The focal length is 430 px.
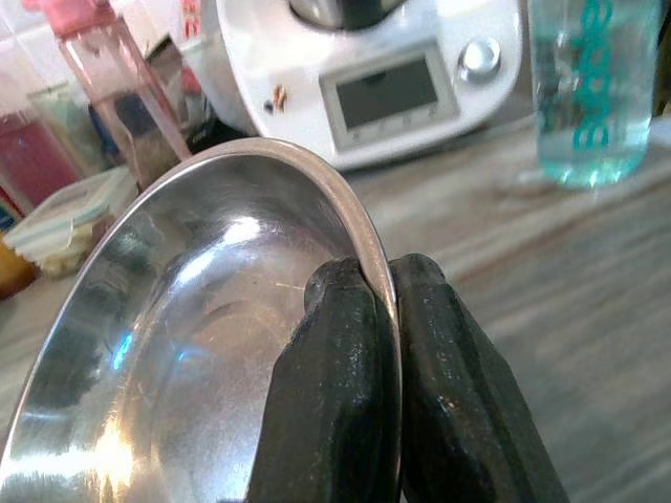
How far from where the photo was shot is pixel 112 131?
465 mm

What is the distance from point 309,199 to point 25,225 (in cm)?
41.4

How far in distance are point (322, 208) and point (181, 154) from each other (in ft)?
1.433

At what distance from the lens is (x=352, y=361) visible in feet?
0.203

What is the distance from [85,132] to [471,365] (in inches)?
25.23

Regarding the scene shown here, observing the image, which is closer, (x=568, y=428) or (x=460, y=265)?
(x=568, y=428)

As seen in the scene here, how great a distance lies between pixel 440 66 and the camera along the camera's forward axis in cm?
37.0

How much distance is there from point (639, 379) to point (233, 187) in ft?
0.547

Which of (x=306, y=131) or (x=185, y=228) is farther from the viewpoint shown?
(x=306, y=131)

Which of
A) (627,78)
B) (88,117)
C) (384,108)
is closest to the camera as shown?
(627,78)

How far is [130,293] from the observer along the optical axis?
0.587 feet

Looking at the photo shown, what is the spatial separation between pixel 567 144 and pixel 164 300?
0.255 m

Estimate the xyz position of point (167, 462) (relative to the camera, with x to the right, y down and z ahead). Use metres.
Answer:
(-0.062, 0.078, 0.153)

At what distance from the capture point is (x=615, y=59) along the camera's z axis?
0.230m

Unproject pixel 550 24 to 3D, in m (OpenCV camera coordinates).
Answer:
(0.118, -0.124, 0.239)

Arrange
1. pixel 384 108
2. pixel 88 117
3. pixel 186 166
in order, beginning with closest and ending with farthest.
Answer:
pixel 186 166
pixel 384 108
pixel 88 117

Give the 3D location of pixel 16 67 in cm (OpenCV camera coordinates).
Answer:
(-41.7, -23.1, 55.1)

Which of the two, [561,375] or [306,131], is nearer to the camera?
[561,375]

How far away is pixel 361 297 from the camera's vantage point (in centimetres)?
7.5

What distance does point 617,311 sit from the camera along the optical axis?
0.620 ft

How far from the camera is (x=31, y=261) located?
0.407 m

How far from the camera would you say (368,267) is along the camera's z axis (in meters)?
0.084

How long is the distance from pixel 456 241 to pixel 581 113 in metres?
0.106
